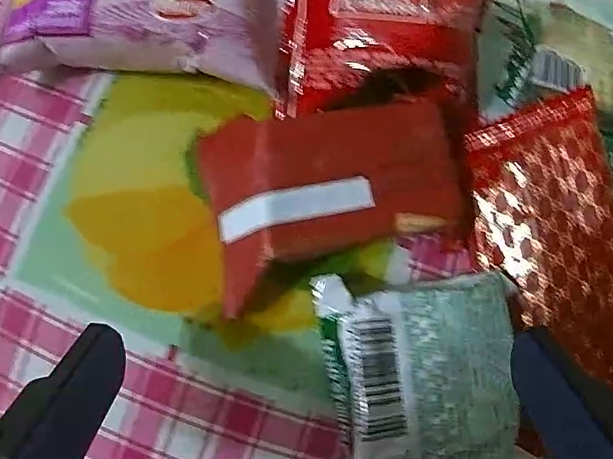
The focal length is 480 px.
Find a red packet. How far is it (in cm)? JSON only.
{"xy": [297, 189], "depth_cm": 13.0}
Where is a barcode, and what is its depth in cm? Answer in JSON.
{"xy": [554, 70], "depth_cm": 17.0}
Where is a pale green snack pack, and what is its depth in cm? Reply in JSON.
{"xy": [417, 359], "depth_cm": 12.2}
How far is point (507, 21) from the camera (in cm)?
19.7
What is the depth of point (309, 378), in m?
0.140
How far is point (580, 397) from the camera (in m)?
0.075
